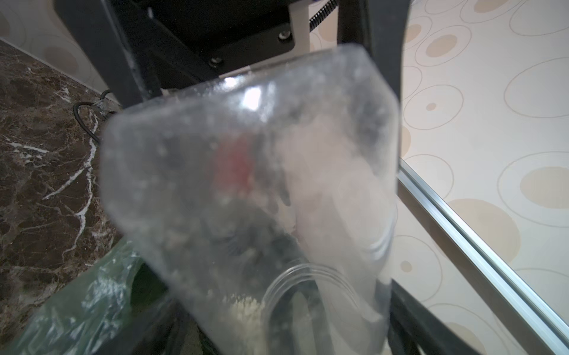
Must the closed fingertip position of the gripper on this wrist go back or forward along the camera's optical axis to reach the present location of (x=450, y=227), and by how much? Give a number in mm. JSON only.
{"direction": "forward", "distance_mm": 218}

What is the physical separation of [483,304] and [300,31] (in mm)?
412

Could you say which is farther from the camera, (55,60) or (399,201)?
(55,60)

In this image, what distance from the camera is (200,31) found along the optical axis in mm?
98

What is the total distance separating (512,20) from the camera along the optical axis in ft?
1.275

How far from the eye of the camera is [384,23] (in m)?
0.054

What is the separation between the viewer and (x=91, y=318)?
8.9 centimetres

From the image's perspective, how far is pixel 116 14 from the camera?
64mm

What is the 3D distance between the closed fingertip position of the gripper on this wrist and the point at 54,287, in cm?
34.0

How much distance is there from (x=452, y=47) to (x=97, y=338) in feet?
2.214

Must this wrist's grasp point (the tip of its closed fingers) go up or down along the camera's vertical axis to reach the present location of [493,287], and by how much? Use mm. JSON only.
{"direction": "down", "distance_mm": 87}

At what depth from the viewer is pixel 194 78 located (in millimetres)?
101

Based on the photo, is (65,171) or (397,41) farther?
(65,171)

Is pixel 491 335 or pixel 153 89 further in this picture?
pixel 491 335

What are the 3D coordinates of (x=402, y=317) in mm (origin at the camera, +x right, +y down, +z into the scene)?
(45, 50, 76)

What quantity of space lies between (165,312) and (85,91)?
2.000 feet

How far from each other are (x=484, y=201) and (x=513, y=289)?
12.3cm

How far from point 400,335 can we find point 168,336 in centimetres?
9.4

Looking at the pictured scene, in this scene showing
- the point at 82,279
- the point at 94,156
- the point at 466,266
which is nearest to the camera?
the point at 82,279

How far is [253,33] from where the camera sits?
100mm

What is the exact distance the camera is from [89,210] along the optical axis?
328mm

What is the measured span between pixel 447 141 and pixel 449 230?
171mm

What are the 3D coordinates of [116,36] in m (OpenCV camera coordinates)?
(-0.054, -0.042, 0.064)

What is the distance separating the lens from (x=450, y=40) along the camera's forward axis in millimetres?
455

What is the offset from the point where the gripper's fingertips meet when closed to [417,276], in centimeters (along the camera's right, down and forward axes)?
(23.2, 11.2, 25.1)

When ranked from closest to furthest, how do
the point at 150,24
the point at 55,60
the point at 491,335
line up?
the point at 150,24 → the point at 491,335 → the point at 55,60

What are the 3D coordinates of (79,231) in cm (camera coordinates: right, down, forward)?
(-31.1, 7.9, 30.1)
